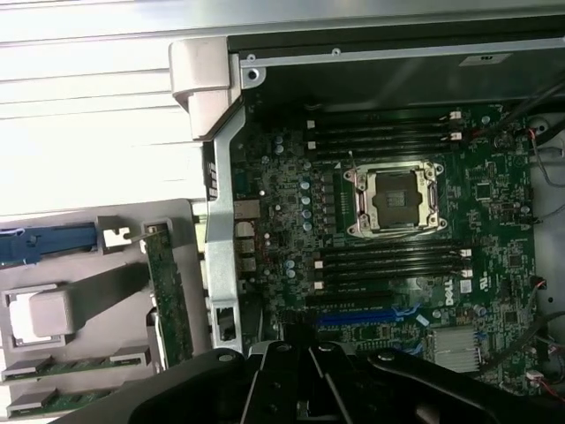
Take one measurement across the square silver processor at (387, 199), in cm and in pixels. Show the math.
Actual size ≈ 8.5 cm
Opposite edges: (354, 202), (437, 196)
Apparent size = √((437 − 354)² + (202 − 196)²) = 83 px
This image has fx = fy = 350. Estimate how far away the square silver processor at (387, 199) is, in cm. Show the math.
Depth = focal length × actual size ÷ apparent size = 350 × 8.5 ÷ 83 = 35.8 cm
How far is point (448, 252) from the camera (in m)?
0.352
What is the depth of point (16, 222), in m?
0.367
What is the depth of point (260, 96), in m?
0.278
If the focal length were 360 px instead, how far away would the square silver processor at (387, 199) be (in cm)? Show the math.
Depth = focal length × actual size ÷ apparent size = 360 × 8.5 ÷ 83 = 36.9 cm
